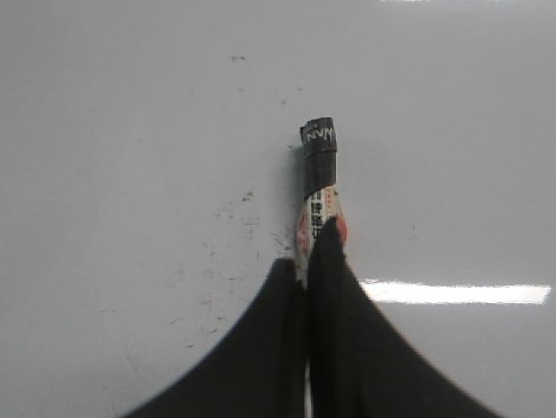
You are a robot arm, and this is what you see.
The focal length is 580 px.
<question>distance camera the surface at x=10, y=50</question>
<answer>38.1 centimetres</answer>
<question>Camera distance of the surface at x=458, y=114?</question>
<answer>35.8 centimetres</answer>
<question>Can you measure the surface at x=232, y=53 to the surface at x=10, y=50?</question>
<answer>14.3 centimetres</answer>
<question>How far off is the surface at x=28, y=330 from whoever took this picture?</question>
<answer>34.8 centimetres</answer>
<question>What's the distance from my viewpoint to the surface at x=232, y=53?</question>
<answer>37.4 centimetres</answer>
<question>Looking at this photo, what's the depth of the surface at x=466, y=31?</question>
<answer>36.8 centimetres</answer>
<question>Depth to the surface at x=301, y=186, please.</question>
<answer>35.5 centimetres</answer>
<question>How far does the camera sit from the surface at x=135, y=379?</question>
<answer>33.9 centimetres</answer>
